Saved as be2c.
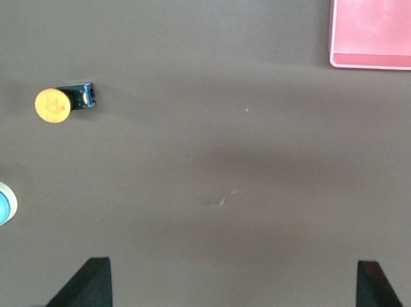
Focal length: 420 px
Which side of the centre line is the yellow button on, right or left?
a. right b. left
b
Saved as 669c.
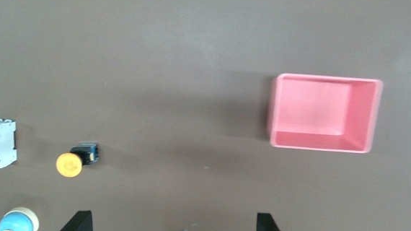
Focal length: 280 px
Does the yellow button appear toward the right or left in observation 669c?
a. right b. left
b
